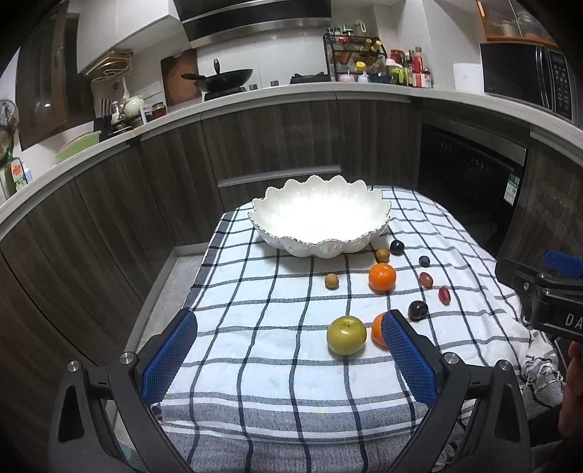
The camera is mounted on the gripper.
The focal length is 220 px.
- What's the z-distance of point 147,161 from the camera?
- 35.6 inches
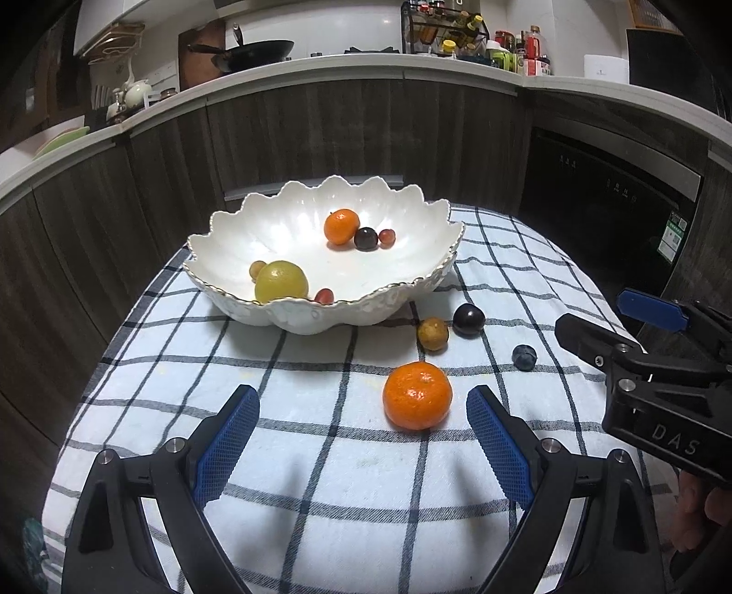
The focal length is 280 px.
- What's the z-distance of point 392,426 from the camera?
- 6.9 inches
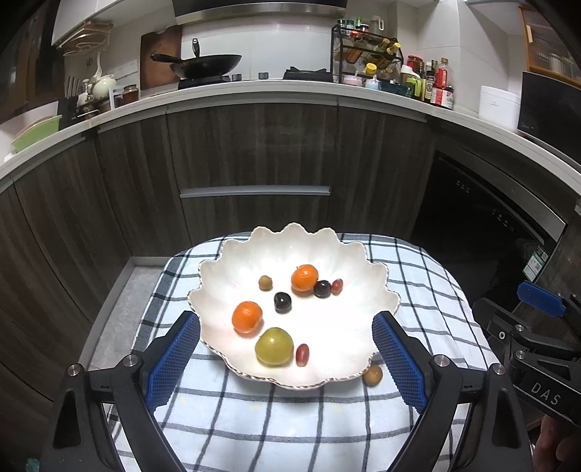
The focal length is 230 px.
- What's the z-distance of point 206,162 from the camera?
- 30.3 inches
